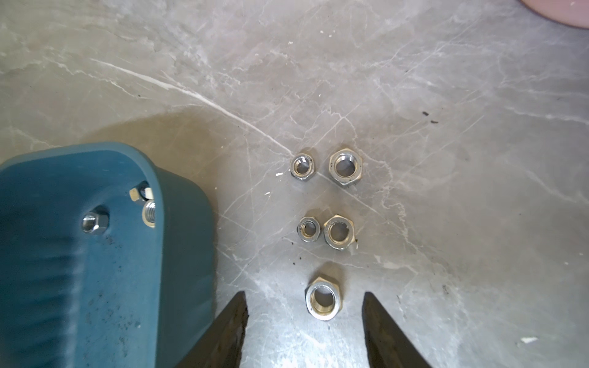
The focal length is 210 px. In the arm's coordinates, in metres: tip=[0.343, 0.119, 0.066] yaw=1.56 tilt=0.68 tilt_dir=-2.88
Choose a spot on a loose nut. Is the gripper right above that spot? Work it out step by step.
Loose nut: pixel (323, 297)
Going straight down, the gripper lands at: (316, 278)
Gap right in the image ≈ 0.003 m
Gap up in the image ≈ -0.014 m
Image right, in the arm's axes = (cos(yaw), sin(yaw)) = (cos(1.56), sin(1.56)) = (0.011, 1.000)
Image up, in the arm's axes = (-sin(yaw), cos(yaw)) = (-1.000, 0.011)
Move = gap right * image right + gap up * image up = 0.003 * (0.011, 1.000) + (-0.014) * (-1.000, 0.011) = (0.014, 0.003) m
New position = tip + move = (0.343, 0.119) + (0.014, 0.003) = (0.357, 0.122) m
Distance to move = sqrt(0.014^2 + 0.003^2) = 0.014 m
Lined up (within 0.02 m)? 0.014 < 0.02, so yes
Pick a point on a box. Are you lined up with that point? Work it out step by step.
Box: pixel (80, 286)
Going straight down, the gripper lands at: (316, 278)
Gap right in the image ≈ -0.215 m
Gap up in the image ≈ -0.019 m
Image right, in the arm's axes = (cos(yaw), sin(yaw)) = (cos(1.56), sin(1.56)) = (0.011, 1.000)
Image up, in the arm's axes = (-sin(yaw), cos(yaw)) = (-1.000, 0.011)
Move = gap right * image right + gap up * image up = -0.215 * (0.011, 1.000) + (-0.019) * (-1.000, 0.011) = (0.017, -0.215) m
New position = tip + move = (0.343, 0.119) + (0.017, -0.215) = (0.360, -0.096) m
Distance to move = sqrt(0.017^2 + (-0.215)^2) = 0.216 m
Lined up (within 0.02 m)? 0.216 >= 0.02, so no
